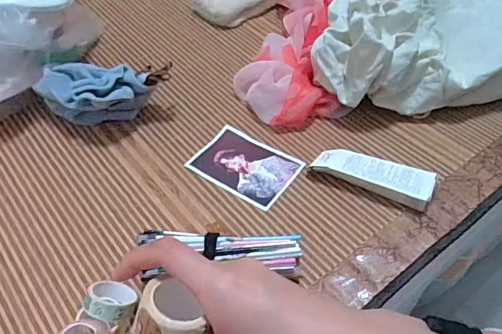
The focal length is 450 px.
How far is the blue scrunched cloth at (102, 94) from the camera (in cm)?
49.0
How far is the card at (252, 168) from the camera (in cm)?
47.7
